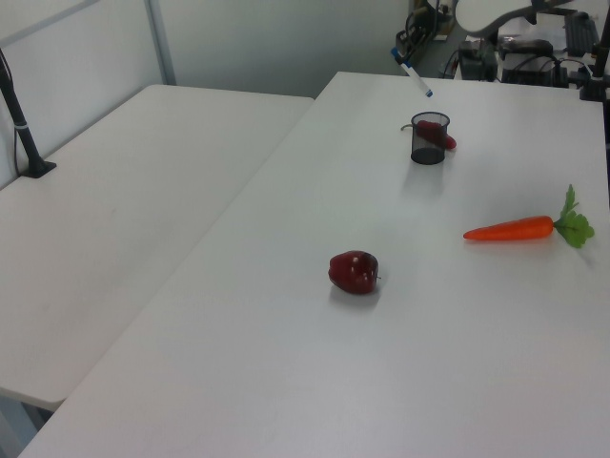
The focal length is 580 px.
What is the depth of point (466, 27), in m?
1.043
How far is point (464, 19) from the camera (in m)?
1.034
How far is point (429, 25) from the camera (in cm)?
120.0
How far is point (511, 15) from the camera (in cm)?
99.4
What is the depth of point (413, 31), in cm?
122.7
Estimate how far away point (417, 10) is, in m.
1.204
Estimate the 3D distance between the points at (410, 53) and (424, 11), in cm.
14.3
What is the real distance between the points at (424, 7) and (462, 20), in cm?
16.9
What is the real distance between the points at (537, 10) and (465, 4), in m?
0.120
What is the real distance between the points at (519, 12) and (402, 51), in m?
0.320
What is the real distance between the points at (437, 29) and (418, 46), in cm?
9.2
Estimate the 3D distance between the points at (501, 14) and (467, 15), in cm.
5.9
